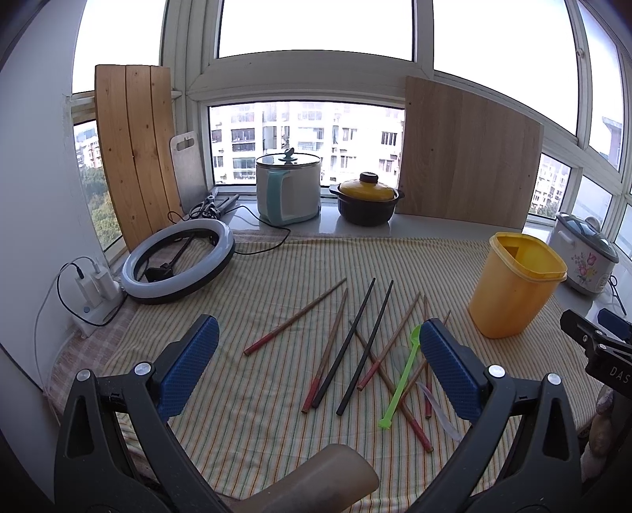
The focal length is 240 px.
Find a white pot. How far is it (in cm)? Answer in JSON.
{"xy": [288, 189], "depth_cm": 53.8}
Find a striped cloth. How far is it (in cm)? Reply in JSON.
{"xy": [257, 414], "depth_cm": 21.7}
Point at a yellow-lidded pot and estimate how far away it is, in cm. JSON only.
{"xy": [368, 195], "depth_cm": 56.8}
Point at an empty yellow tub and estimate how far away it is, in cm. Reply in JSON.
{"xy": [515, 284], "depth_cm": 24.0}
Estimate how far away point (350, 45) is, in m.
0.508
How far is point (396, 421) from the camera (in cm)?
21.2
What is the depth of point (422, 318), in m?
0.349
